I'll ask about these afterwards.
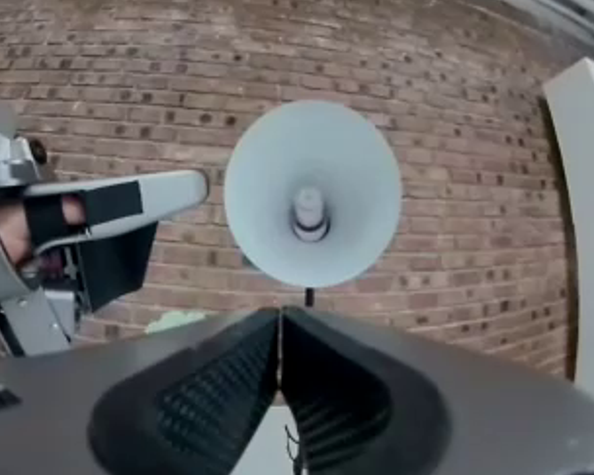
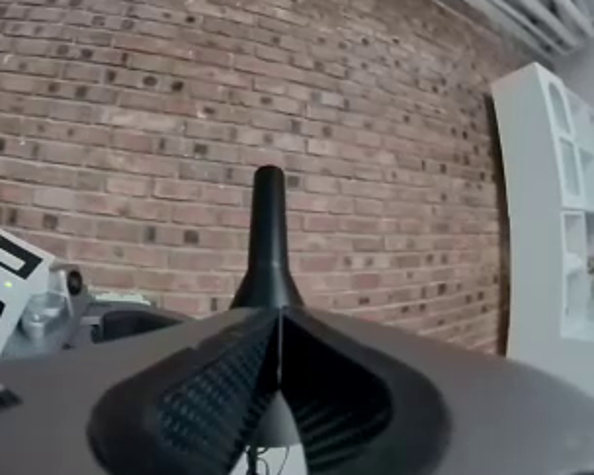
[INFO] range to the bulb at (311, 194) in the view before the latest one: 26.7 cm
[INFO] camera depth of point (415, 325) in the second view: 106.8 cm
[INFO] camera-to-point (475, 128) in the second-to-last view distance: 102.1 cm
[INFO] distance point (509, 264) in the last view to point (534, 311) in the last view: 27.6 cm
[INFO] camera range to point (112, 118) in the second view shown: 65.0 cm
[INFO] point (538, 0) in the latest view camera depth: 115.7 cm
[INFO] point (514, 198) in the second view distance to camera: 117.0 cm
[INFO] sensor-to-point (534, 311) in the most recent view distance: 110.9 cm
